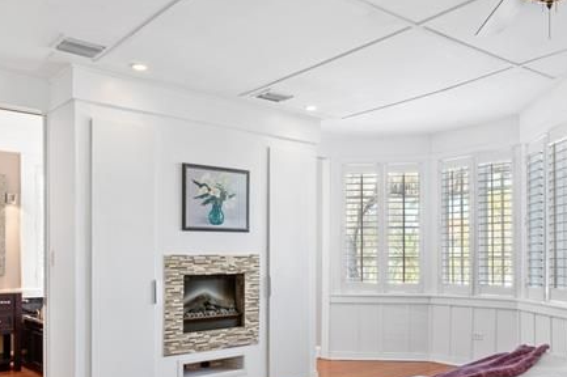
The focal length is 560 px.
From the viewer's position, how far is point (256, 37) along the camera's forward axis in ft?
12.2

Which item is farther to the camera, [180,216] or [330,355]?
[330,355]

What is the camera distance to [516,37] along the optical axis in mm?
3686

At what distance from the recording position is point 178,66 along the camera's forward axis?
14.2ft

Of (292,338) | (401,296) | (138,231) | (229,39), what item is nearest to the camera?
(229,39)

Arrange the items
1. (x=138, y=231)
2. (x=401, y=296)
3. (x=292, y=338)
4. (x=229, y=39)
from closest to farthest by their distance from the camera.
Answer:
(x=229, y=39) → (x=138, y=231) → (x=292, y=338) → (x=401, y=296)

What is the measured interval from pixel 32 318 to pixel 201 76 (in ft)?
11.4

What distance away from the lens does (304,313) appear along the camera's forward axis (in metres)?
5.46

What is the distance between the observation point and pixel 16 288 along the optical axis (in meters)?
6.81

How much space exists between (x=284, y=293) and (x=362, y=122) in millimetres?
2008

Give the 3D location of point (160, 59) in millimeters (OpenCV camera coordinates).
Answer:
(-856, -889, 4192)

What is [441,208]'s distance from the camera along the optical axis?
21.1 feet

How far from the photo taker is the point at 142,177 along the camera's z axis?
460 cm

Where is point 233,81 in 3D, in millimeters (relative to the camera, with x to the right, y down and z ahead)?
(-379, -827, 4664)

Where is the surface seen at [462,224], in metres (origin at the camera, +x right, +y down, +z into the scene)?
(2.05, 0.43, 6.22)

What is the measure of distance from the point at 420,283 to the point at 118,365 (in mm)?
3632

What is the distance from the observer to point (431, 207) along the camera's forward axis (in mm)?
6516

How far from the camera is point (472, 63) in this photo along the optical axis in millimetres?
4160

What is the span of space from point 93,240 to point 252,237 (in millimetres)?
1451

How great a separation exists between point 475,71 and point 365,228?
2839 mm

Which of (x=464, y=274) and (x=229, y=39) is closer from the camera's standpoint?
(x=229, y=39)

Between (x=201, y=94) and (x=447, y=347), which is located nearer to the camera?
(x=201, y=94)

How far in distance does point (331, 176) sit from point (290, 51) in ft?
10.2
